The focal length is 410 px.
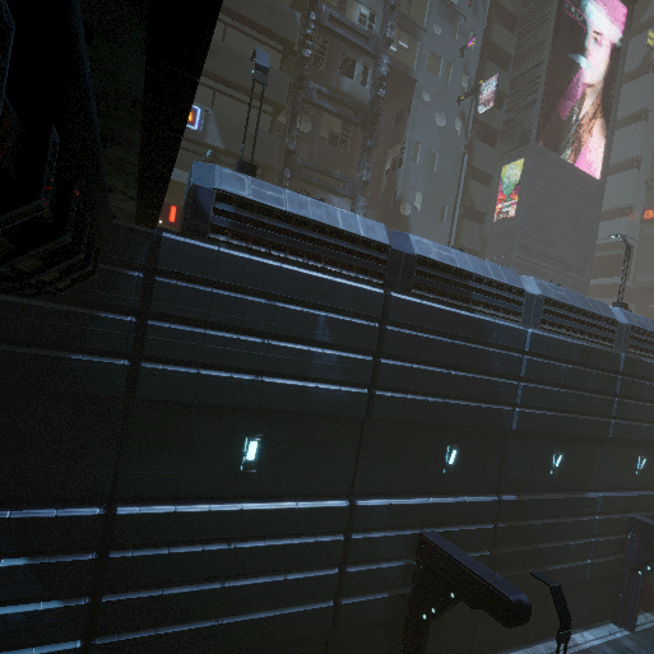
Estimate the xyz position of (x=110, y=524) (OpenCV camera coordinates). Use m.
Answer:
(-4.62, 4.25, 8.66)

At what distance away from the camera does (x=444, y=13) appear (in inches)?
1103

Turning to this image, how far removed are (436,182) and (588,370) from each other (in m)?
17.1

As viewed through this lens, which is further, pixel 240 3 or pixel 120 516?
pixel 240 3

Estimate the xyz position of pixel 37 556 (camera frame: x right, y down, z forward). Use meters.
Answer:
(-5.78, 4.62, 8.13)

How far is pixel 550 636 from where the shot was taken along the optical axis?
15.4 m

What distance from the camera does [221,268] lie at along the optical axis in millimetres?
9543

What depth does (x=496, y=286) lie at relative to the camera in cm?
1396

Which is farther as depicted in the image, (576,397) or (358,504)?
(576,397)

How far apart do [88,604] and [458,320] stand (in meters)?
11.7

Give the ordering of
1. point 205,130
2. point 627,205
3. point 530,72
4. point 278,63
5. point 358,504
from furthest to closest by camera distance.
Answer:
point 627,205, point 530,72, point 278,63, point 205,130, point 358,504

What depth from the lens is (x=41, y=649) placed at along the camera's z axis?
26.6 ft

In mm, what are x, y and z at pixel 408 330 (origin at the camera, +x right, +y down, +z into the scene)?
(2420, 145, 11884)

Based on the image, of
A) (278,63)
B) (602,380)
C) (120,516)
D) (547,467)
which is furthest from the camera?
(278,63)

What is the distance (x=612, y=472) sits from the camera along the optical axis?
55.2 feet

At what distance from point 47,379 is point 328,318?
6175mm

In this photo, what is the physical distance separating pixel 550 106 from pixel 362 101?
54.6m

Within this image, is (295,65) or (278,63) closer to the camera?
(278,63)

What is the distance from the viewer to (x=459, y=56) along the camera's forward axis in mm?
28641

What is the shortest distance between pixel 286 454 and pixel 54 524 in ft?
16.5

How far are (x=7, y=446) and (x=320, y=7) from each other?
2424 cm

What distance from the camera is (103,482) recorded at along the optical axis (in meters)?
8.73

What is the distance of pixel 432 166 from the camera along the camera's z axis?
2803 centimetres
